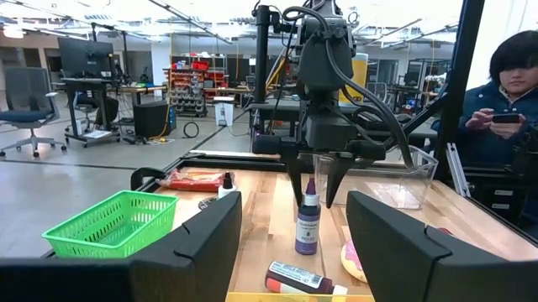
farther of the person near (504, 92) and the upright purple-capped bottle near (307, 226): the person
the upright purple-capped bottle near (307, 226) grip opening: 3.2 centimeters
the upright purple-capped bottle near (307, 226) span: 12.0 centimeters
